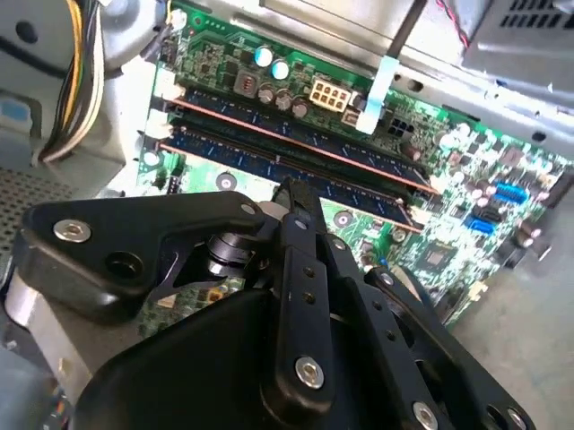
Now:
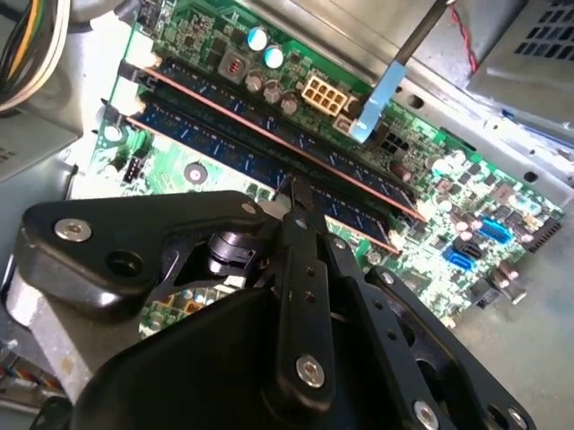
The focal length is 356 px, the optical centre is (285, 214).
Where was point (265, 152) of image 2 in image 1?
[285, 154]
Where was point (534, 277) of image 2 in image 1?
[557, 231]
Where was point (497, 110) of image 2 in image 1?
[492, 81]
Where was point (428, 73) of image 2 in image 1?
[423, 57]
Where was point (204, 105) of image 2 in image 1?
[225, 121]
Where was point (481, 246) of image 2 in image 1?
[500, 210]
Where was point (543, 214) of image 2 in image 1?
[556, 171]
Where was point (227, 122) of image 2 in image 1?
[247, 133]
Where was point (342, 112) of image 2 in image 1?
[348, 107]
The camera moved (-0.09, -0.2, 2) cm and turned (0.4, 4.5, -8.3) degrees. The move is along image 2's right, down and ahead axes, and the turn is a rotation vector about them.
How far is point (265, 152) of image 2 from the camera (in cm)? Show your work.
Match in image 1: (285, 154)
Lens distortion: small
Corrected for the turn = (285, 154) rotated by (-0.4, -4.5, 8.3) degrees = (266, 155)
Shift in y = 155 - 152 = 3 px, too small to triangulate
Depth ≈ 17.7 cm
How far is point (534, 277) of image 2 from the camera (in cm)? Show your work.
Match in image 1: (557, 231)
Lens distortion: small
Corrected for the turn = (557, 231) rotated by (-0.4, -4.5, 8.3) degrees = (510, 268)
Shift in x = 510 - 534 = -24 px
Pixels from centre = 510 - 285 = 225 px
Depth = (focal length * move right - pixels from centre * move ahead) / shift = (356 * (-0.09) - 225 * 2) / (-24) = (-32.04 - 450) / (-24) = -482.04 / (-24) = 20.1 cm
